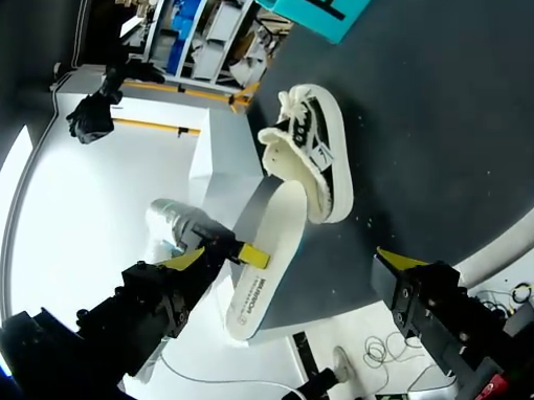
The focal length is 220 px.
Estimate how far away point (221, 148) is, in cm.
57.9
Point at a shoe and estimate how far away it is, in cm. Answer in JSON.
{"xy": [306, 145], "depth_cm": 31.7}
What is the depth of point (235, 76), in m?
2.469
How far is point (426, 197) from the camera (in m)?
0.231
